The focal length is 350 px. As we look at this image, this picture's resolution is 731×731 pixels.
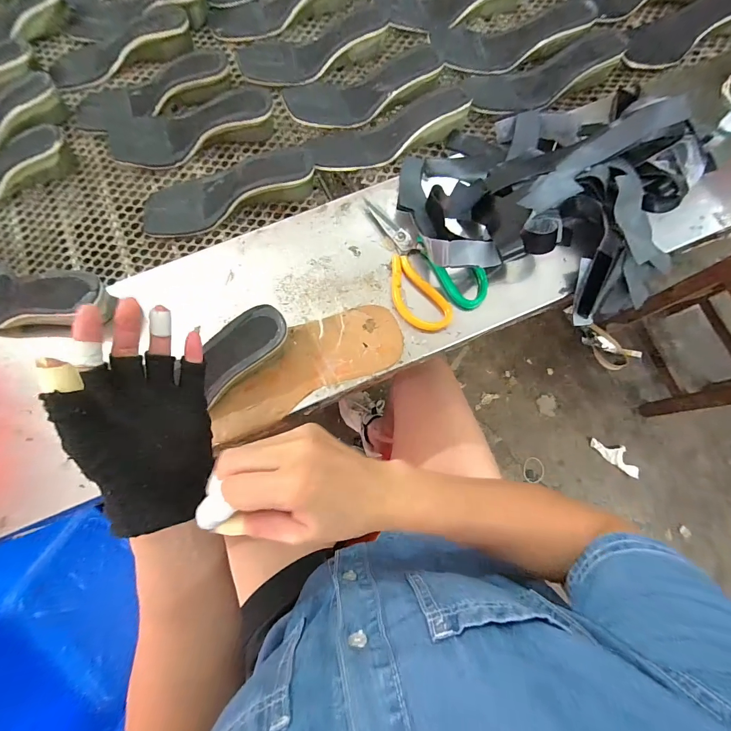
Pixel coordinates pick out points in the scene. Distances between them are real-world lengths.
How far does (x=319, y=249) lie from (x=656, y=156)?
425mm

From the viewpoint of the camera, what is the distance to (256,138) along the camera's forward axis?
1.656 ft

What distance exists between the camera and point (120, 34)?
1.792 ft

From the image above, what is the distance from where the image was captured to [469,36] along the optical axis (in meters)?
0.537

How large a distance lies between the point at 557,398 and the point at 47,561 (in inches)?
60.81

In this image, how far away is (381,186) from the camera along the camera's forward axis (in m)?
0.455

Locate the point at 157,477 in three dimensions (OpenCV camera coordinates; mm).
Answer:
(-138, 74, 232)

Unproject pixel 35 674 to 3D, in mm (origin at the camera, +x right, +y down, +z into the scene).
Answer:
(-893, 836, 947)

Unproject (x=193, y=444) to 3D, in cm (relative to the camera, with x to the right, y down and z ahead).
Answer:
(-12.7, 5.8, 25.9)

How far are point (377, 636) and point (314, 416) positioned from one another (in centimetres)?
92.1

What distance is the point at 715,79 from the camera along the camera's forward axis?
50.3cm

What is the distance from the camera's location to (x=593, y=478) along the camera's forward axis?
3.381 feet

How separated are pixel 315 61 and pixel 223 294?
41.8cm

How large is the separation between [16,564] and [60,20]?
3.917ft

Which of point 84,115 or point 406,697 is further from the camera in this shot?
point 84,115

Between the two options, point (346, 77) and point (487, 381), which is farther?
point (487, 381)

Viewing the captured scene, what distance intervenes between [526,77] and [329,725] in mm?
725

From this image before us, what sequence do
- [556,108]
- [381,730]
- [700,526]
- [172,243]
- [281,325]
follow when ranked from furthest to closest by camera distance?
[700,526] → [556,108] → [172,243] → [281,325] → [381,730]

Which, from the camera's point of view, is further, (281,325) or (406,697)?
(281,325)

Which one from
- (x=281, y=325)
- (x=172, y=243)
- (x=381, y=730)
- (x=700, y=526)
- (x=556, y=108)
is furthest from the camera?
(x=700, y=526)

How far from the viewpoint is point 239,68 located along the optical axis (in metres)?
0.533

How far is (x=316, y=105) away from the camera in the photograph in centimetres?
49.6

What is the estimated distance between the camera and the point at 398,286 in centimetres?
41.0
